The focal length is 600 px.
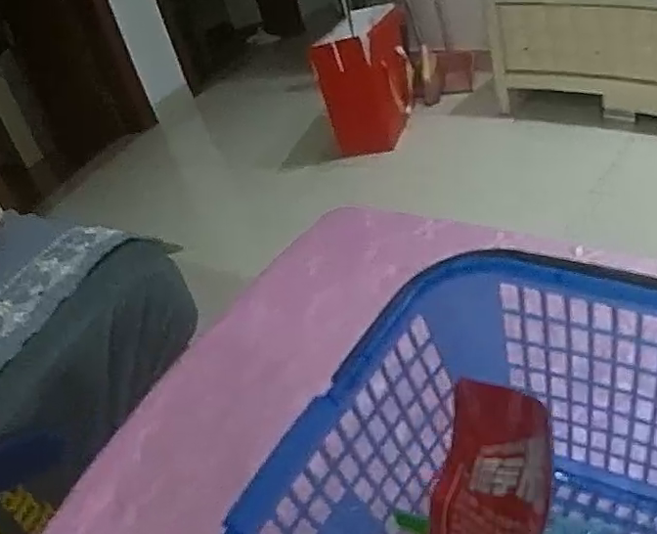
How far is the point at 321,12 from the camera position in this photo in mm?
3229

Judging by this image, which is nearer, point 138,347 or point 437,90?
point 138,347

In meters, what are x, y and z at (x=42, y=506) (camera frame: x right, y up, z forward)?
(-0.361, -0.249, 0.620)

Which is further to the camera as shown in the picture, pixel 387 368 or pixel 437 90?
pixel 437 90

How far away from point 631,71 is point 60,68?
270.3 cm

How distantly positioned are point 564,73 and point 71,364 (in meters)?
1.355

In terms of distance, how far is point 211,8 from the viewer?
369.0 centimetres

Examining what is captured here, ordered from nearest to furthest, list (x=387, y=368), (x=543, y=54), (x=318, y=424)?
(x=318, y=424)
(x=387, y=368)
(x=543, y=54)

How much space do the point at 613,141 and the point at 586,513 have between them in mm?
1315

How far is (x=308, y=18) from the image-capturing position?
330.2cm

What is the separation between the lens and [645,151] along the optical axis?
1.289 metres

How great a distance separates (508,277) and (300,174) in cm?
152.1

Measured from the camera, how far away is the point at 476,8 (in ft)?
6.054

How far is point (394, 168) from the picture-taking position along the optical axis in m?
1.574

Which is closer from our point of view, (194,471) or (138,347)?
(194,471)

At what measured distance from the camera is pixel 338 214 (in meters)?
0.599

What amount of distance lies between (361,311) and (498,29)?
4.297ft

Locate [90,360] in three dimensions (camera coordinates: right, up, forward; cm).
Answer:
(-29.3, -9.4, 68.0)

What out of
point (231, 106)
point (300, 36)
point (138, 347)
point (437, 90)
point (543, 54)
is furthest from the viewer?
point (300, 36)

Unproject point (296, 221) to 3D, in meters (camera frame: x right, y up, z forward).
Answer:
(-0.084, 0.116, 1.529)

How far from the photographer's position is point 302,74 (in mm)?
2586

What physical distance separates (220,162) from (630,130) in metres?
1.320

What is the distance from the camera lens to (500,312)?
0.876 feet
